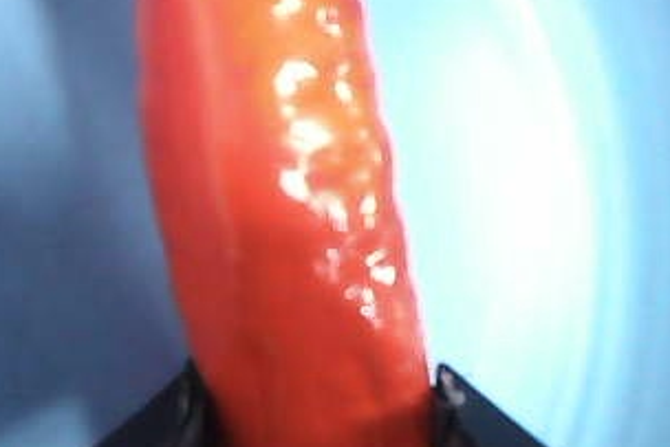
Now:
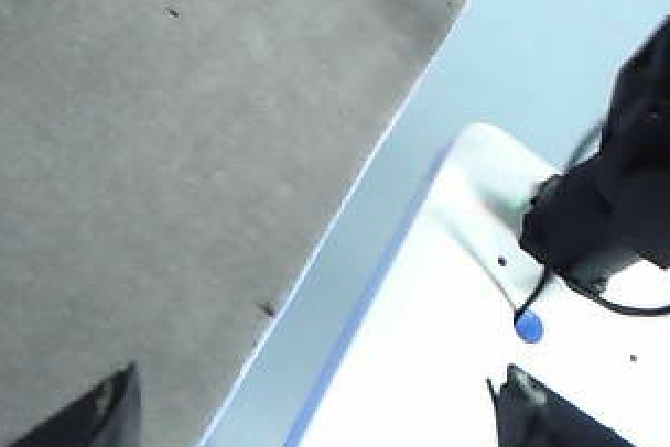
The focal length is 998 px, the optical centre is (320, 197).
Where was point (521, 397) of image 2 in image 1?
on the gripper
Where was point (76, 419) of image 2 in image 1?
on the gripper
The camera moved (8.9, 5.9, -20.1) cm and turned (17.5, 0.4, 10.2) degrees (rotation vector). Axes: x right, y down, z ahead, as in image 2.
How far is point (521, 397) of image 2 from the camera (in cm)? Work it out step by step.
Same point in image 1: it moves with the camera, so can't triangulate
Depth by eye ≈ 12.3 cm
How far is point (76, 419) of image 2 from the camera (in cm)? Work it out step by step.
Same point in image 1: it moves with the camera, so can't triangulate
Depth by eye ≈ 11.3 cm
